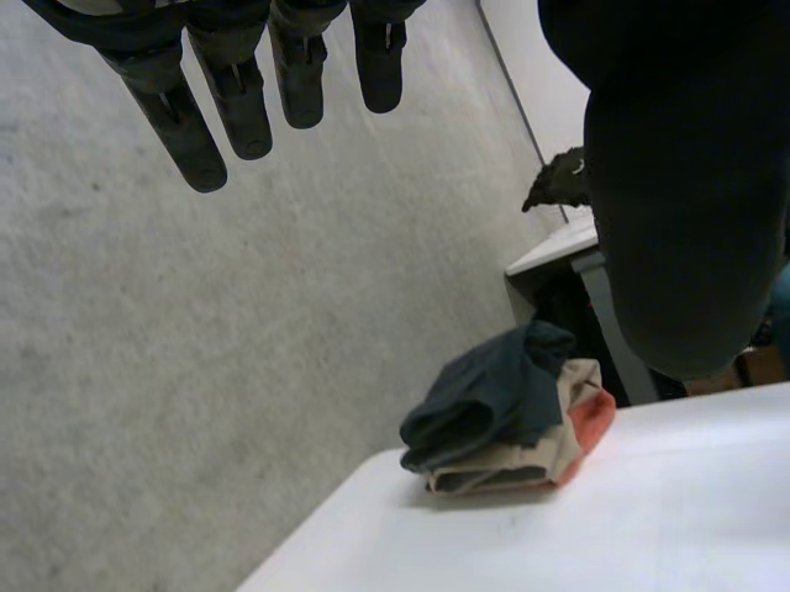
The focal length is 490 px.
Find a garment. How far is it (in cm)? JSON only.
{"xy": [495, 394], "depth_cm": 53.2}
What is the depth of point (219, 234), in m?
0.826
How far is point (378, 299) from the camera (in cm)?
112.1
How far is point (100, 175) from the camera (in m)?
0.693
